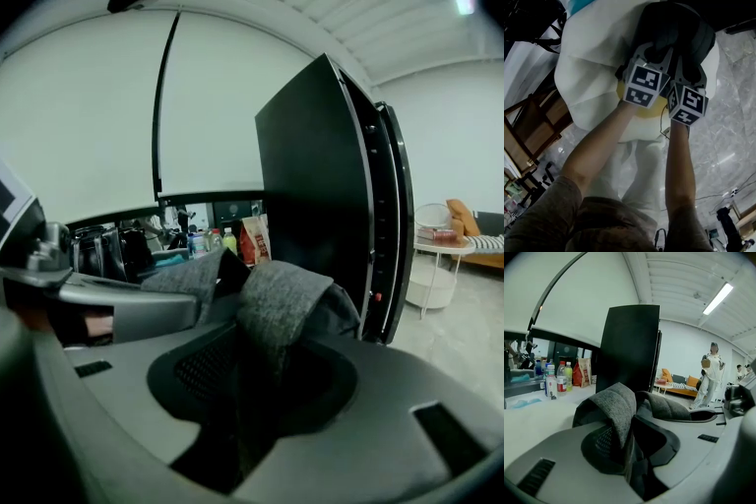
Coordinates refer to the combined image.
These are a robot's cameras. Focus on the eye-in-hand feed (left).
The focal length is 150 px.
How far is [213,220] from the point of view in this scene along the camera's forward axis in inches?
50.37

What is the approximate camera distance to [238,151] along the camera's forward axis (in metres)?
0.681

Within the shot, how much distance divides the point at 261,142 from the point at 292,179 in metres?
0.212

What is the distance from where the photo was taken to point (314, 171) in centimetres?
32.2

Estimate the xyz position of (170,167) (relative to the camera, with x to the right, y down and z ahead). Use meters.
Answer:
(-0.362, -0.368, 0.551)

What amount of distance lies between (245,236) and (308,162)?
1.592 feet

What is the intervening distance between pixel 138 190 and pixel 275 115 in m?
0.594

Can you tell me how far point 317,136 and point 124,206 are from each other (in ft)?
2.373

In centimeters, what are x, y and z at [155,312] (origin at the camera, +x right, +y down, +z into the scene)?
(-6.0, 3.8, 7.9)

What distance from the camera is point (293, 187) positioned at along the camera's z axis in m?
0.393

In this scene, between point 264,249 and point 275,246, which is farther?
point 264,249

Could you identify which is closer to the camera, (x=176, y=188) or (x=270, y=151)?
(x=270, y=151)

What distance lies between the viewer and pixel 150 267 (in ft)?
2.698

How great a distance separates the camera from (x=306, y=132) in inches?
11.90

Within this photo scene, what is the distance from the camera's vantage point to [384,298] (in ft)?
1.578

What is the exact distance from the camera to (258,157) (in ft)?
2.425

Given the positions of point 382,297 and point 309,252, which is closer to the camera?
point 309,252
